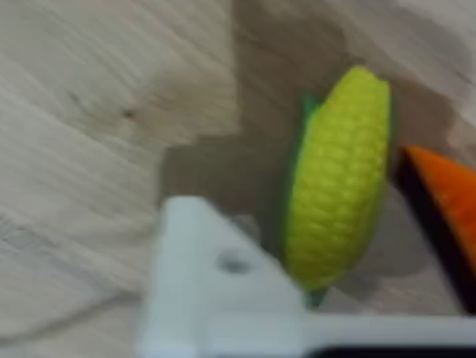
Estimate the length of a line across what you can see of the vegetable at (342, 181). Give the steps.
True size ≈ 3.2 cm
Opposite edges: (294, 169), (381, 191)
Size in pixels = √((381 - 294)² + (191 - 169)²) = 90 px
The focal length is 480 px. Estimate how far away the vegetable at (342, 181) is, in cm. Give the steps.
Distance from the camera = focal length × true size / size in pixels = 480 × 3.2 / 90 = 17.1 cm
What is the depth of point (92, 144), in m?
0.184
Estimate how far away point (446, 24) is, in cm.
18.1
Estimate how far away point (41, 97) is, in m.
0.175
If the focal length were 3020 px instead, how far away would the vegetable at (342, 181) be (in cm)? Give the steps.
Distance from the camera = focal length × true size / size in pixels = 3020 × 3.2 / 90 = 107.4 cm
